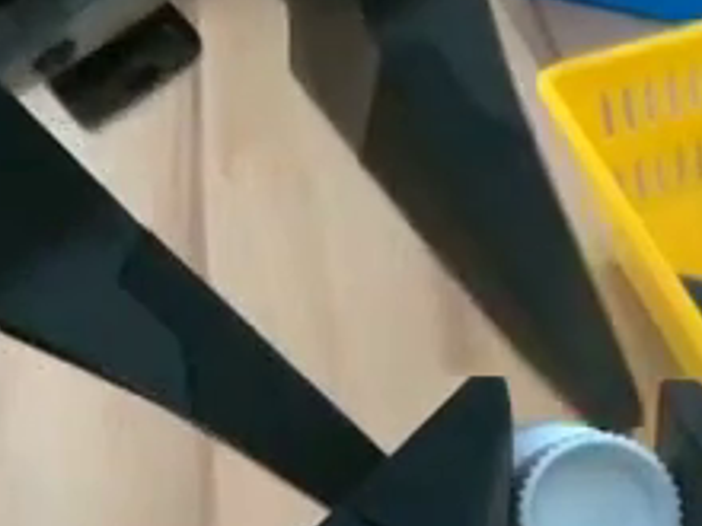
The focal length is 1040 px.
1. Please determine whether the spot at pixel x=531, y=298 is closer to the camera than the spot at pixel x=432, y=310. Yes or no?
Yes.
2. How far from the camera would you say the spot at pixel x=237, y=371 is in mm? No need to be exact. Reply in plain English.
Its depth is about 114 mm.
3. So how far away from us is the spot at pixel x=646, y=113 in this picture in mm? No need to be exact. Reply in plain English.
That's 310 mm.
